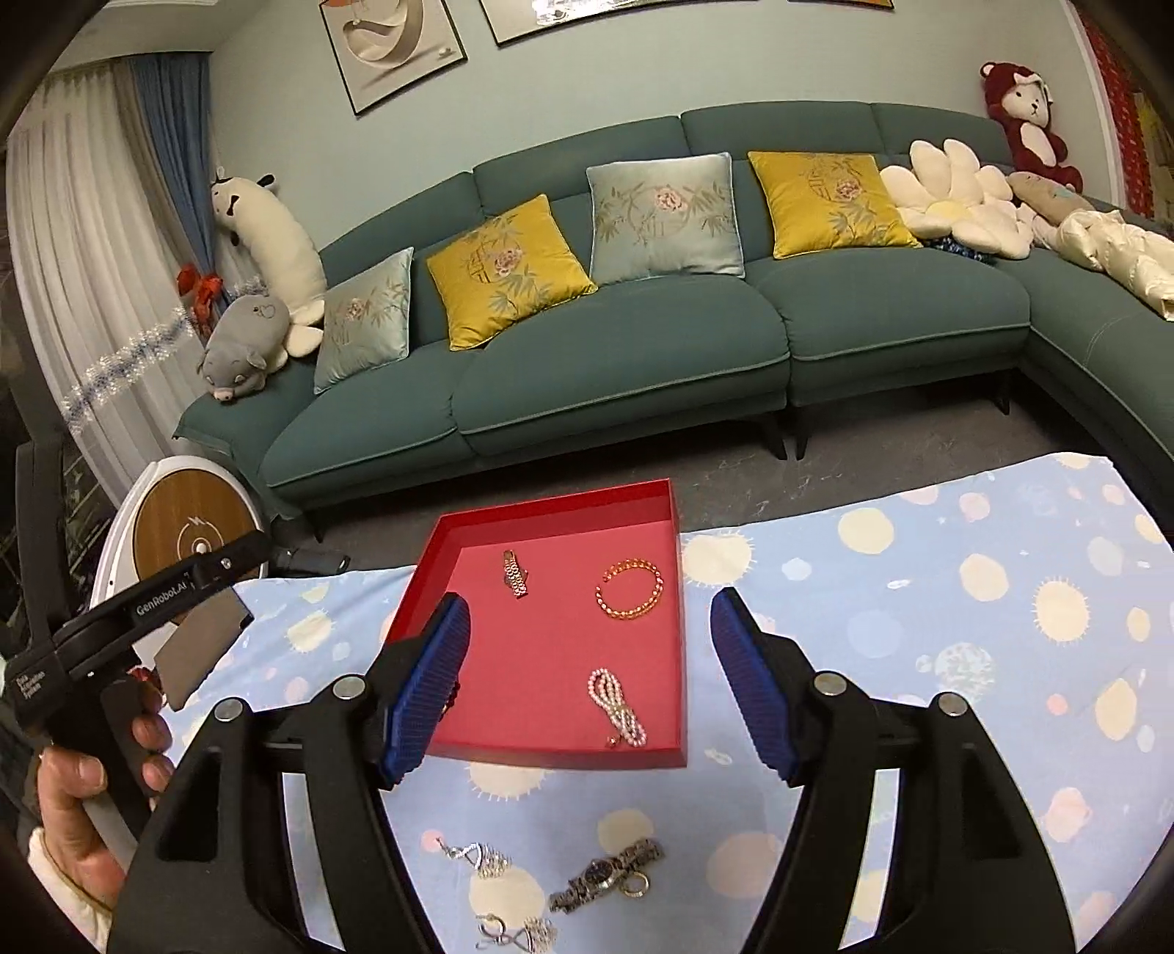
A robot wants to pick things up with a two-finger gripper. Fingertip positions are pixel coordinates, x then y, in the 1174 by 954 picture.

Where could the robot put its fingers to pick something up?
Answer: [[590, 720], [641, 685]]

